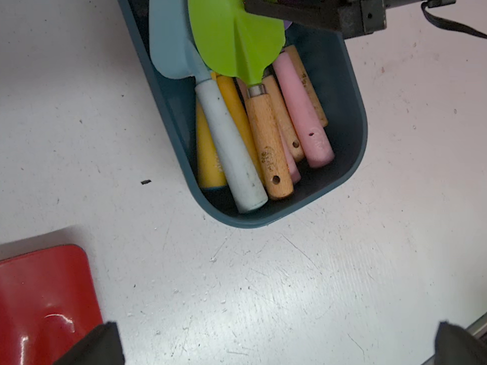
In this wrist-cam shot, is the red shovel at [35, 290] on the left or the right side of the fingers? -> Left.
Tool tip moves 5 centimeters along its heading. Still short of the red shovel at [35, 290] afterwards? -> Yep.
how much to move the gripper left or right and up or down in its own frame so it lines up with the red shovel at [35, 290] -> Left: 16.5 centimeters, then down: 9.4 centimeters.
